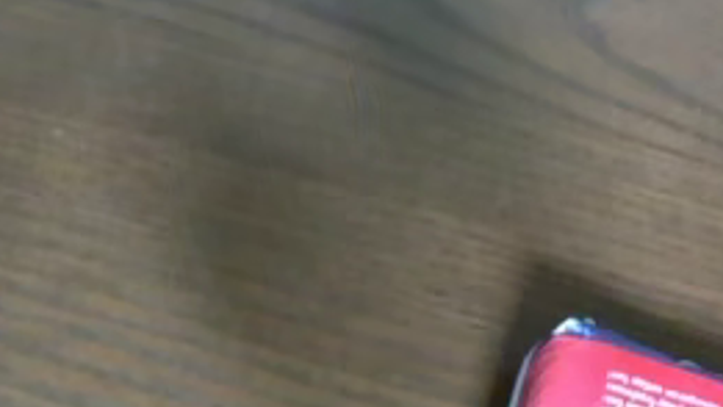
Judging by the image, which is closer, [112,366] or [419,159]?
[112,366]

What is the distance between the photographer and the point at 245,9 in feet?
1.24

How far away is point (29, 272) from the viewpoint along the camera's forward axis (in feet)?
1.07

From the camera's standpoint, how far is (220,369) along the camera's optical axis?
0.33 meters

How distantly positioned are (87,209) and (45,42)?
0.235ft

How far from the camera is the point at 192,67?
0.36 meters

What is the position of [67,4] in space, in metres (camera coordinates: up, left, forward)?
(0.080, 0.118, 0.366)

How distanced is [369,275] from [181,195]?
7.9 centimetres

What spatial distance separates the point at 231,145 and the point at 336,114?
4.5 cm

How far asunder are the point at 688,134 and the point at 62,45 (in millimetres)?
264

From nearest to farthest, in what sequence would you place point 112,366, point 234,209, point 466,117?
point 112,366 → point 234,209 → point 466,117

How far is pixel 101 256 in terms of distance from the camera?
334mm

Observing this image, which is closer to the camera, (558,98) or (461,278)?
(461,278)

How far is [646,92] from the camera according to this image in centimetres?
39.6

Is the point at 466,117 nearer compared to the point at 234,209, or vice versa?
the point at 234,209

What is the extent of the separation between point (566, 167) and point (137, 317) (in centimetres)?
18.4

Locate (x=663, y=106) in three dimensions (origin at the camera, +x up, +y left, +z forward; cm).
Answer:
(4.2, -13.1, 39.5)

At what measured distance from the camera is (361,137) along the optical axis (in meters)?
0.37

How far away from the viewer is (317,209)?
35.4 cm

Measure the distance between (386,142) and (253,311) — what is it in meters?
0.09

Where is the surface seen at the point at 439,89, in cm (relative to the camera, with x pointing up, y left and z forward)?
(4.7, -3.2, 38.0)

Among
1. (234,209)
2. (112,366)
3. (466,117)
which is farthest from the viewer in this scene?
(466,117)

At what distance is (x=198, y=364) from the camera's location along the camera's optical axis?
1.071 ft
